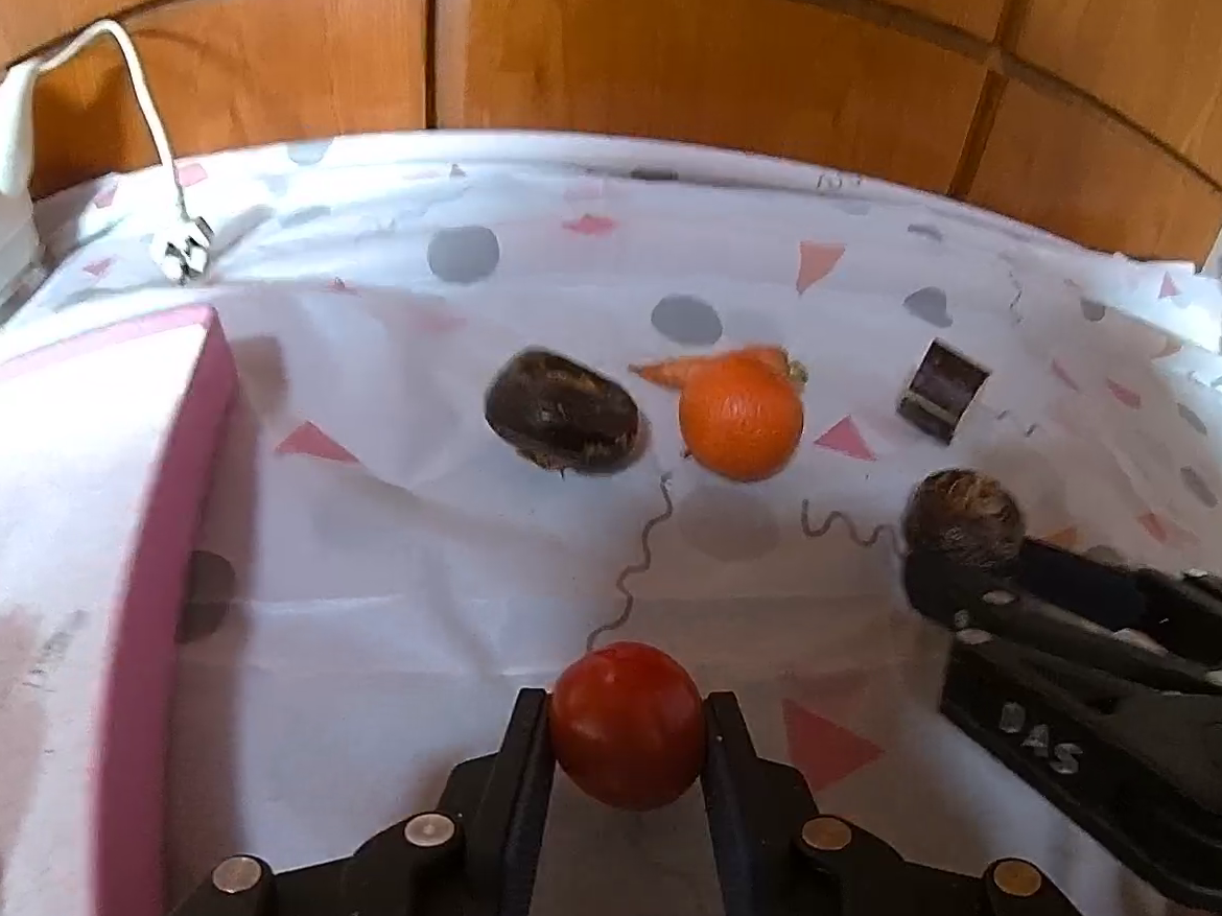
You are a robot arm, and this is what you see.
Using a depth slice that isolates whichever of the orange @ column 742, row 412 and the red tomato @ column 626, row 713 is nearer, would the slice exclude the red tomato @ column 626, row 713?
Answer: no
With equal real widths, which would appear wider in the image: the orange @ column 742, row 412 or the red tomato @ column 626, row 713?
Answer: the red tomato
If the image is revealed gradually from the bottom up, which of the red tomato @ column 626, row 713 or the orange @ column 742, row 412 appears first?
Answer: the red tomato
